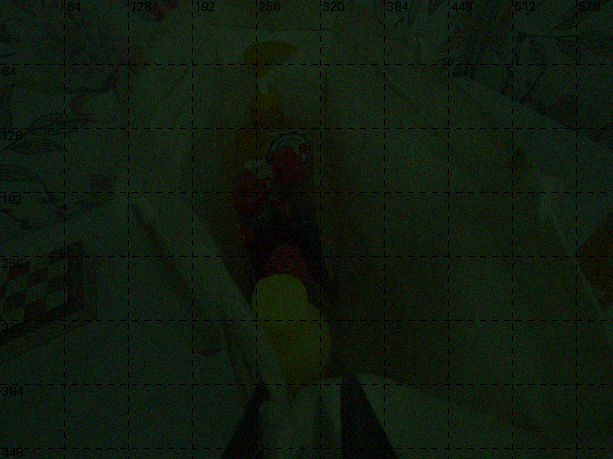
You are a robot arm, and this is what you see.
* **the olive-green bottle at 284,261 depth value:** 20.9 centimetres
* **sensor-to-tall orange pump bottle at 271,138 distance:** 30.0 centimetres
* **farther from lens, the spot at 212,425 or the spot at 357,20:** the spot at 212,425
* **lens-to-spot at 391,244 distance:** 24.6 centimetres
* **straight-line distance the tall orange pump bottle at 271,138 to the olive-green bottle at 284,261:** 14.2 centimetres
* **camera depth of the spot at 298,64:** 29.0 centimetres
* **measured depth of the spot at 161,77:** 20.5 centimetres
